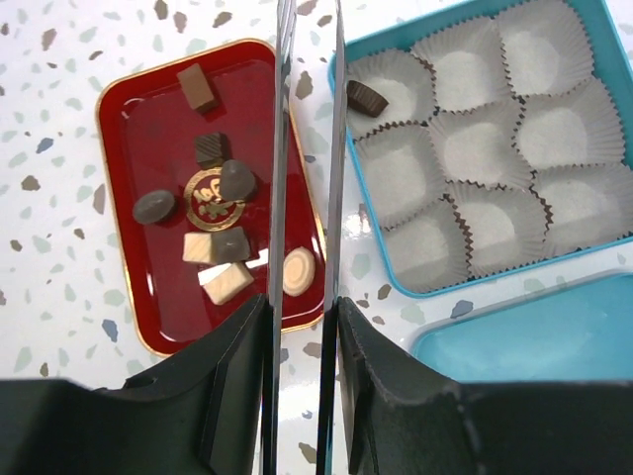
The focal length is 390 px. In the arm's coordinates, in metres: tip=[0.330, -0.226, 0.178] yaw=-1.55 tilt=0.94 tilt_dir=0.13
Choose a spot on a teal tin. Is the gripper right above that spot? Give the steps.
Teal tin: at (611, 69)
Where the gripper would land: (342, 290)
Gap right in the image ≈ 0.187 m
Gap up in the image ≈ 0.148 m
Image right, in the arm's axes = (cos(yaw), sin(yaw)) = (cos(-1.55), sin(-1.55)) = (0.021, -1.000)
Image up, in the arm's axes = (-sin(yaw), cos(yaw)) = (1.000, 0.021)
Move = gap right × image right + gap up × image up = 0.187 × (0.021, -1.000) + 0.148 × (1.000, 0.021) = (0.152, -0.184) m
New position = tip + move = (0.330, -0.226) + (0.152, -0.184) = (0.482, -0.410) m
Length of the move = √(0.152² + (-0.184)²) = 0.239 m
Lined up (within 0.02 m)? 0.239 ≥ 0.02, so no
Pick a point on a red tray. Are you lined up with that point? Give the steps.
Red tray: at (145, 119)
Where the gripper would land: (342, 290)
Gap right in the image ≈ -0.175 m
Gap up in the image ≈ 0.151 m
Image right, in the arm's axes = (cos(yaw), sin(yaw)) = (cos(-1.55), sin(-1.55)) = (0.021, -1.000)
Image up, in the arm's axes = (-sin(yaw), cos(yaw)) = (1.000, 0.021)
Move = gap right × image right + gap up × image up = -0.175 × (0.021, -1.000) + 0.151 × (1.000, 0.021) = (0.147, 0.178) m
New position = tip + move = (0.330, -0.226) + (0.147, 0.178) = (0.477, -0.048) m
Length of the move = √(0.147² + 0.178²) = 0.231 m
Lined up (within 0.02 m)? 0.231 ≥ 0.02, so no
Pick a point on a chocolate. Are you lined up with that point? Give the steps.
Chocolate: at (366, 101)
Where the gripper would land: (342, 290)
Gap right in the image ≈ 0.022 m
Gap up in the image ≈ 0.145 m
Image right, in the arm's axes = (cos(yaw), sin(yaw)) = (cos(-1.55), sin(-1.55)) = (0.021, -1.000)
Image up, in the arm's axes = (-sin(yaw), cos(yaw)) = (1.000, 0.021)
Move = gap right × image right + gap up × image up = 0.022 × (0.021, -1.000) + 0.145 × (1.000, 0.021) = (0.145, -0.019) m
New position = tip + move = (0.330, -0.226) + (0.145, -0.019) = (0.475, -0.245) m
Length of the move = √(0.145² + (-0.019)²) = 0.146 m
Lined up (within 0.02 m)? 0.146 ≥ 0.02, so no
